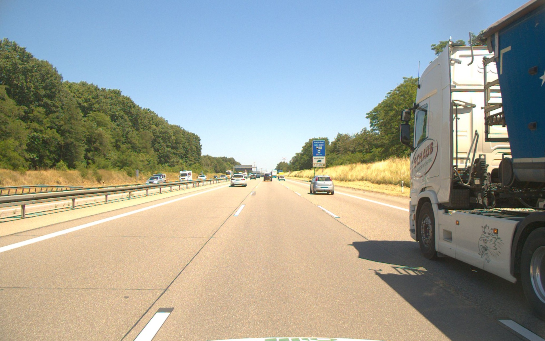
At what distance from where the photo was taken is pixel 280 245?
32.6 ft

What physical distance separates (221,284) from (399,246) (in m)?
5.05

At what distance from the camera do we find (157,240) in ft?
34.3

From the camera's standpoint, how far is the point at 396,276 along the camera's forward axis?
708 cm

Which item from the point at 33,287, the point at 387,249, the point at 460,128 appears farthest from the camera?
the point at 387,249

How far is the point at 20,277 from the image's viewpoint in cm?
662

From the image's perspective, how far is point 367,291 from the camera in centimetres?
610

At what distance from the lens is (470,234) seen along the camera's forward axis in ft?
22.4

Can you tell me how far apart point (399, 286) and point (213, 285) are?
256 centimetres

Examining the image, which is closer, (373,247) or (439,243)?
(439,243)

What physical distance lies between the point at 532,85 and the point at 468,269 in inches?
117

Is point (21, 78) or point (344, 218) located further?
point (21, 78)

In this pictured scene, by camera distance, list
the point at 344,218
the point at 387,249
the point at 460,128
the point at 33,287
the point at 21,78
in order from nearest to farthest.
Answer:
1. the point at 33,287
2. the point at 460,128
3. the point at 387,249
4. the point at 344,218
5. the point at 21,78

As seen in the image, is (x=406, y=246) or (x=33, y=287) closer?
(x=33, y=287)

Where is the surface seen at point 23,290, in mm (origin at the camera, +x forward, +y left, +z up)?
(5933, 3277, -1517)

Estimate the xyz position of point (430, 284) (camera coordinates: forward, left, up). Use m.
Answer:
(6.53, -2.19, -1.58)

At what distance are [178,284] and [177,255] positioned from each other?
6.97 ft

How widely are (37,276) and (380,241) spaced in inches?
280

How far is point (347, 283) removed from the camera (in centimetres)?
652

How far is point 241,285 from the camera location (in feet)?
21.1

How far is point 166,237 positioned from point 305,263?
438cm

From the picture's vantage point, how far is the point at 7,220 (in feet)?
49.0

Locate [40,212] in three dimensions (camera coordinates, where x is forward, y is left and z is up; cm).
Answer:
(1836, 948, -169)
